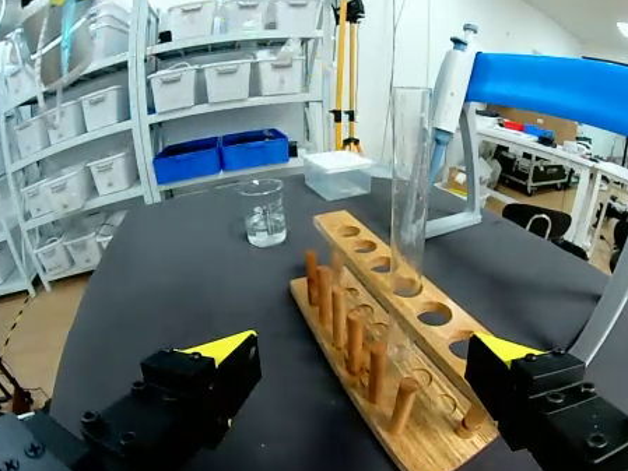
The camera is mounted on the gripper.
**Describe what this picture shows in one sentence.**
A gripper with black and yellow fingers faces a wooden rack holding a clear test tube on a dark table, with a beaker of clear liquid nearby and shelves of bins in the background.

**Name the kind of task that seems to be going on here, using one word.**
Labwork

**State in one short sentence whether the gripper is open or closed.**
The gripper is open.

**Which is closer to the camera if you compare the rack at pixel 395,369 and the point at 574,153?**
the rack at pixel 395,369

